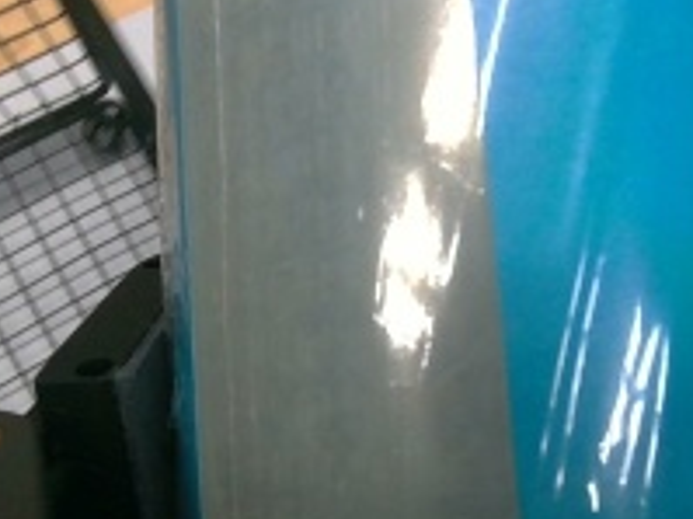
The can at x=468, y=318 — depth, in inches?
approximately 2.5 in

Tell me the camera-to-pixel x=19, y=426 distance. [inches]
approximately 3.0 in

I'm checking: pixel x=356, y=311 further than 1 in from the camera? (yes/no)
yes

